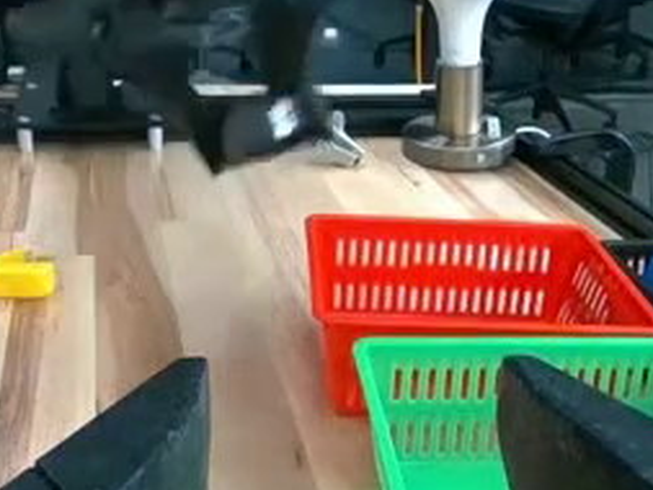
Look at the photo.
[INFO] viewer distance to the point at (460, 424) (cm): 36.2
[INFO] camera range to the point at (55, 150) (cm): 69.4
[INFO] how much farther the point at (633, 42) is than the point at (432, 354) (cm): 287.0
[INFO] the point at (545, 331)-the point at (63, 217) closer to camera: point at (545, 331)
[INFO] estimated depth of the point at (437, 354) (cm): 34.7
